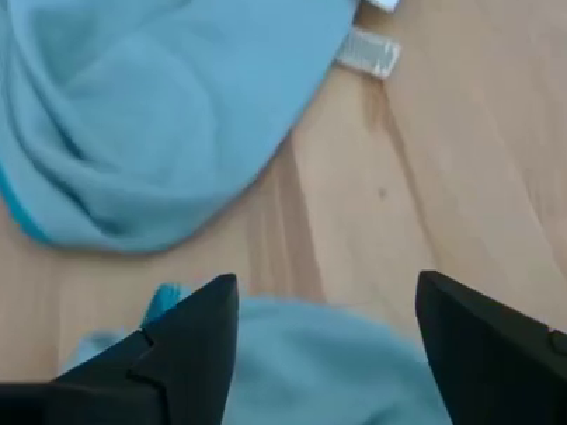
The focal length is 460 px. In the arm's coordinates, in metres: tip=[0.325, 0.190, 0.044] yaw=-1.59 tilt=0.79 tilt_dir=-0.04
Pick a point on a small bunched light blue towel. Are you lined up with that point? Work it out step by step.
Small bunched light blue towel: pixel (295, 379)
Where the gripper would land if lowered vertically: (313, 322)
Offset right in the image ≈ -0.006 m
Offset up in the image ≈ -0.018 m
Image right, in the arm's axes = (cos(yaw), sin(yaw)) = (cos(-1.59), sin(-1.59)) = (-0.019, -1.000)
Image up, in the arm's axes = (-sin(yaw), cos(yaw)) = (1.000, -0.019)
Move = offset right · image right + offset up · image up = -0.006 · (-0.019, -1.000) + (-0.018) · (1.000, -0.019) = (-0.018, 0.006) m
New position = tip + move = (0.325, 0.190) + (-0.018, 0.006) = (0.307, 0.196) m
Length of the move = √((-0.018)² + 0.006²) = 0.019 m
Lined up (within 0.02 m)? 0.019 < 0.02, so yes
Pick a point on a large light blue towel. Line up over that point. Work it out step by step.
Large light blue towel: pixel (141, 84)
Where the gripper would land if lowered vertically: (313, 322)
Offset right in the image ≈ -0.067 m
Offset up in the image ≈ 0.093 m
Image right, in the arm's axes = (cos(yaw), sin(yaw)) = (cos(-1.59), sin(-1.59)) = (-0.019, -1.000)
Image up, in the arm's axes = (-sin(yaw), cos(yaw)) = (1.000, -0.019)
Move = offset right · image right + offset up · image up = -0.067 · (-0.019, -1.000) + 0.093 · (1.000, -0.019) = (0.094, 0.065) m
New position = tip + move = (0.325, 0.190) + (0.094, 0.065) = (0.419, 0.255) m
Length of the move = √(0.094² + 0.065²) = 0.114 m
Lined up before moving (within 0.02 m)? 0.114 ≥ 0.02, so no
